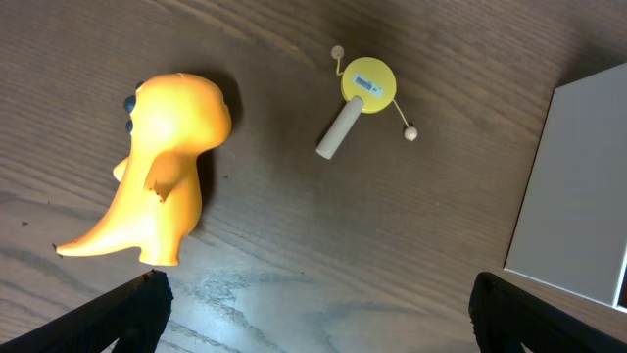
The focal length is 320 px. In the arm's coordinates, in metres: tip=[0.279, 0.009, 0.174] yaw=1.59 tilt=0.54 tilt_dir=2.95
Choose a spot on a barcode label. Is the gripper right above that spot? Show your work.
Barcode label: pixel (360, 81)
Spot straight below the gripper: (288, 230)
Gap right in the image ≈ 0.061 m
Gap up in the image ≈ 0.131 m
Image right, in the arm's axes = (cos(yaw), sin(yaw)) = (cos(1.59), sin(1.59)) = (-0.019, 1.000)
Image up, in the arm's axes = (-sin(yaw), cos(yaw)) = (-1.000, -0.019)
Move = gap right * image right + gap up * image up = 0.061 * (-0.019, 1.000) + 0.131 * (-1.000, -0.019) = (-0.132, 0.059) m
Goal = tip + move = (0.279, 0.009) + (-0.132, 0.059) = (0.147, 0.068) m
Length of the move = sqrt((-0.132)^2 + 0.059^2) = 0.145 m
Lined up (within 0.02 m)? 0.145 >= 0.02, so no
